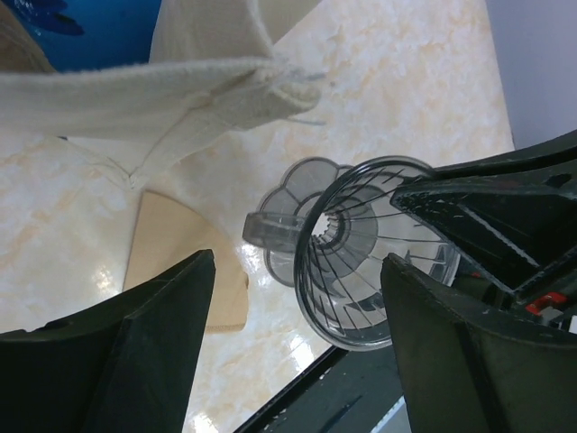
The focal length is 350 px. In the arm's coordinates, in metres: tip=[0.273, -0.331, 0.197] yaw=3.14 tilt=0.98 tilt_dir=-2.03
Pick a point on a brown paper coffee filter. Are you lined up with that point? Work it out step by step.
Brown paper coffee filter: at (171, 232)
Going straight down, the gripper lands at: (266, 255)
Error right in the image ≈ -0.010 m
Error up in the image ≈ 0.002 m
Image right, in the arm's axes = (cos(yaw), sin(yaw)) = (cos(3.14), sin(3.14)) = (-1.000, 0.002)
Image up, in the arm's axes = (-sin(yaw), cos(yaw)) = (-0.002, -1.000)
Move = error right × image right + error up × image up = -0.010 × (-1.000, 0.002) + 0.002 × (-0.002, -1.000) = (0.010, -0.002) m
New position = tip + move = (0.273, -0.331) + (0.010, -0.002) = (0.283, -0.333) m
Distance to move = √(0.010² + (-0.002)²) = 0.010 m
Lined up (within 0.02 m)? 0.010 < 0.02, so yes
